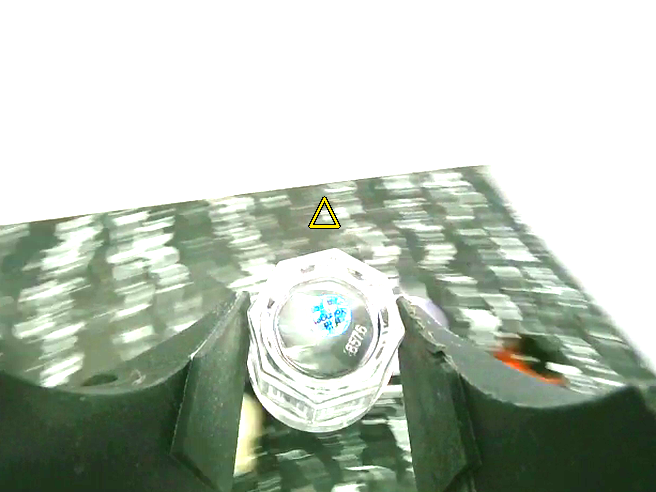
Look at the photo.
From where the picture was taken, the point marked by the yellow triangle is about 761 millimeters away.
